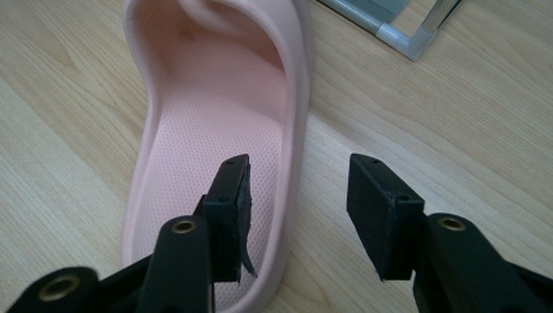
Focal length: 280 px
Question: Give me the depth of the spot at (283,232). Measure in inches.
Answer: 5.7

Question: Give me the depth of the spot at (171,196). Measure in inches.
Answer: 5.6

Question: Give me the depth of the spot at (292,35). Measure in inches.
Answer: 5.7

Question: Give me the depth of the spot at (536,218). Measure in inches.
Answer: 6.8

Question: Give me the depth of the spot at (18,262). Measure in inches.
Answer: 6.3

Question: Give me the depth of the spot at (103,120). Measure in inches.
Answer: 7.5

